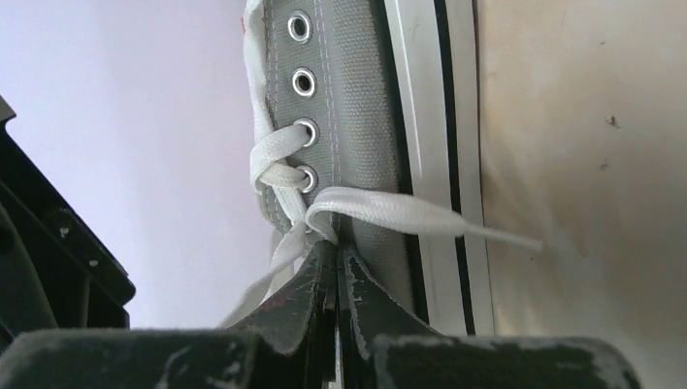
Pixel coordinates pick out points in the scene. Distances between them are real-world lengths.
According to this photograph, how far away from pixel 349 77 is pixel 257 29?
0.129ft

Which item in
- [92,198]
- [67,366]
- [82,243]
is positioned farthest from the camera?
[92,198]

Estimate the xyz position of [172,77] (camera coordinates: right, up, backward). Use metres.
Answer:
(-0.313, 0.215, -0.764)

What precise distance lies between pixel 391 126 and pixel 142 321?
0.757 metres

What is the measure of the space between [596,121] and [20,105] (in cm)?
88.8

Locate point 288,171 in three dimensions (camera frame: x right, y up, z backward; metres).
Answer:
(-0.018, 0.008, -0.142)

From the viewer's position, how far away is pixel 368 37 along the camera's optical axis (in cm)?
10.7

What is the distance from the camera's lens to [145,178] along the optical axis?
747mm

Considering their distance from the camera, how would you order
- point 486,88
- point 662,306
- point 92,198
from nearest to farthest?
point 662,306 < point 486,88 < point 92,198

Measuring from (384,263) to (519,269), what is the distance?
0.125ft

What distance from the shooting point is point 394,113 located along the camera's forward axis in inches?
4.44

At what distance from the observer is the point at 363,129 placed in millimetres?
116

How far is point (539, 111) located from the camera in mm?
94

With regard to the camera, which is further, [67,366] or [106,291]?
[106,291]

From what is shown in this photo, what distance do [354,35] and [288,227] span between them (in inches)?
2.95

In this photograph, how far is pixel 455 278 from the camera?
130 mm

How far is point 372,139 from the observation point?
116 millimetres

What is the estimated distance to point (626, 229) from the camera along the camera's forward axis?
7.8 cm

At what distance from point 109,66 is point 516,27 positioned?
819 mm

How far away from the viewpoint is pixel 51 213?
16.2cm

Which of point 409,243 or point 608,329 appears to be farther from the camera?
point 409,243

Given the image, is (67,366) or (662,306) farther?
(662,306)

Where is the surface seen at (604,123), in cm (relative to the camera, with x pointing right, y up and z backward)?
(4.9, 1.3, -7.7)
